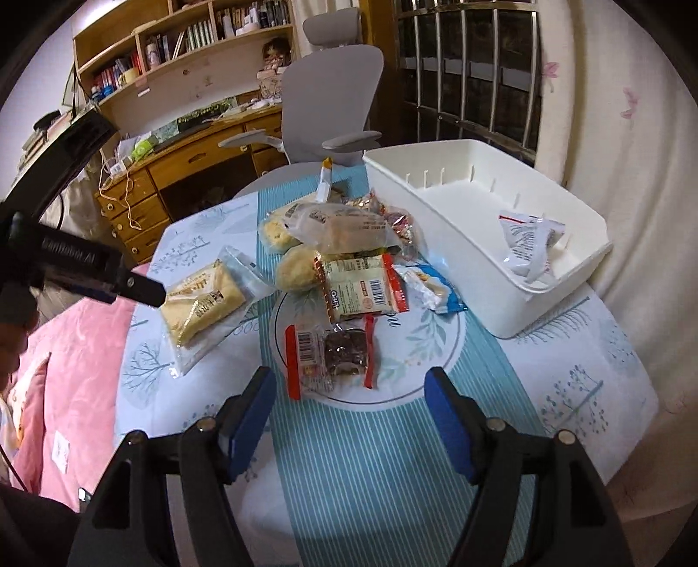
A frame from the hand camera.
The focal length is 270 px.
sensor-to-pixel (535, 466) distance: 0.059 metres
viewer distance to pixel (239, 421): 0.077 metres
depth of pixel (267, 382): 0.104 metres
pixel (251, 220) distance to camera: 0.428 metres
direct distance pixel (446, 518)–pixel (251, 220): 0.485 metres
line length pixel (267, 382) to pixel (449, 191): 0.452 metres
